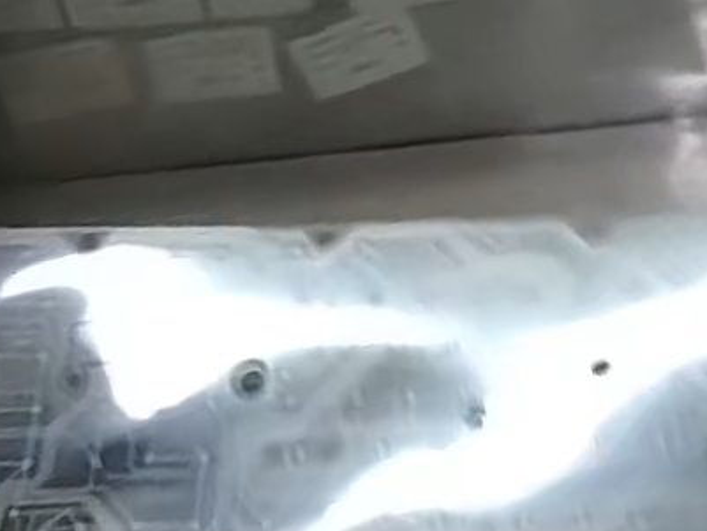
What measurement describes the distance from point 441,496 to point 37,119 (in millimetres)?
296

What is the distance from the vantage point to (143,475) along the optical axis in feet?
1.27

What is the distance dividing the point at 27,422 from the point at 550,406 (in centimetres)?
18.7

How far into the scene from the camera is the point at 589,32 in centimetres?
50.4

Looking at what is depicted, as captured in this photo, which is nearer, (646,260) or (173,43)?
(646,260)

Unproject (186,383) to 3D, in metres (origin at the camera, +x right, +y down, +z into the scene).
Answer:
(-0.059, 0.042, 0.400)

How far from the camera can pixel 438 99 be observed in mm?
530

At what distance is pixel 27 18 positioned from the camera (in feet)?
1.61

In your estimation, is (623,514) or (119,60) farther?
(119,60)

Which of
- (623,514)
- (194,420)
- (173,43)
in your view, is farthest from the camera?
(173,43)

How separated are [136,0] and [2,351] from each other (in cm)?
16.8

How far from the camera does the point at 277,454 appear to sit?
15.04 inches

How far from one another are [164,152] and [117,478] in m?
0.22

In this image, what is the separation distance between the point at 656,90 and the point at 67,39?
0.944ft

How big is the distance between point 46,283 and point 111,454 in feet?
0.23

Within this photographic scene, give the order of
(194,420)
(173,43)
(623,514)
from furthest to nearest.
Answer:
1. (173,43)
2. (194,420)
3. (623,514)

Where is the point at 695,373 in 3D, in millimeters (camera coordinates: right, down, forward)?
(120, 38, 371)

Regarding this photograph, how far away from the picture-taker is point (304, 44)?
1.652 feet

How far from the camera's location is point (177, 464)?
38.7 cm

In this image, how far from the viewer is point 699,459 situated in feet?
1.18

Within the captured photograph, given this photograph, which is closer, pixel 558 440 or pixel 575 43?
pixel 558 440

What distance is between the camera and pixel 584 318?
1.264 ft

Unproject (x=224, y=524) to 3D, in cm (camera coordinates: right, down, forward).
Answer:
(-4.2, 8.6, 37.3)
